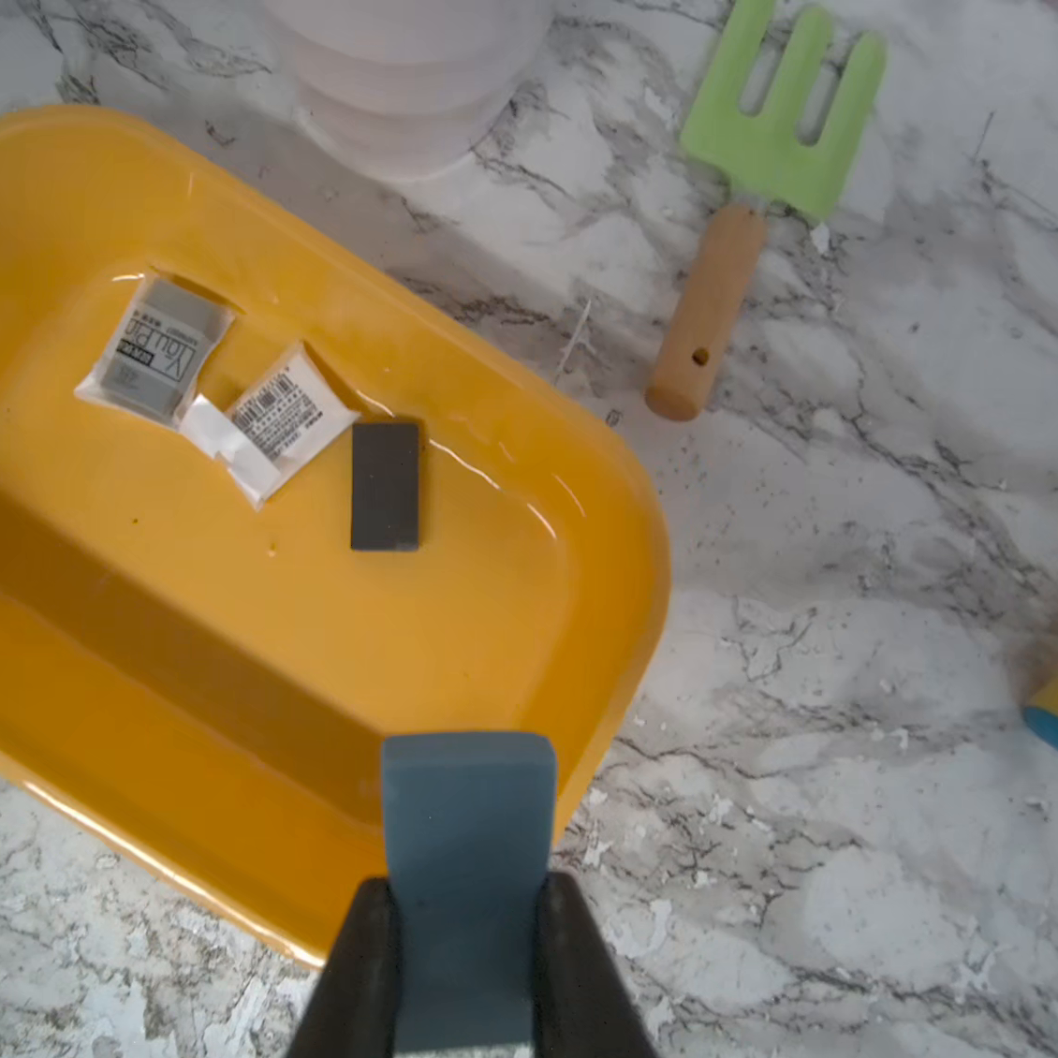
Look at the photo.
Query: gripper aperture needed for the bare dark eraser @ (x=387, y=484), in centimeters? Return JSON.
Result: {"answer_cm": 2.5}
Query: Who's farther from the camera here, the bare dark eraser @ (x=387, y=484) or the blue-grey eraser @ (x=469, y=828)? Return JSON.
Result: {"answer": "bare dark eraser"}
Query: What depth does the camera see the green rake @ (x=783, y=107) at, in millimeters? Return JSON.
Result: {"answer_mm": 262}
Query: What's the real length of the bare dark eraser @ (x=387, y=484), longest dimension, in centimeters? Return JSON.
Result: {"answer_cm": 4.6}
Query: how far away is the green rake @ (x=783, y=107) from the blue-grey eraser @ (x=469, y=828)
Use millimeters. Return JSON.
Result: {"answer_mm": 306}
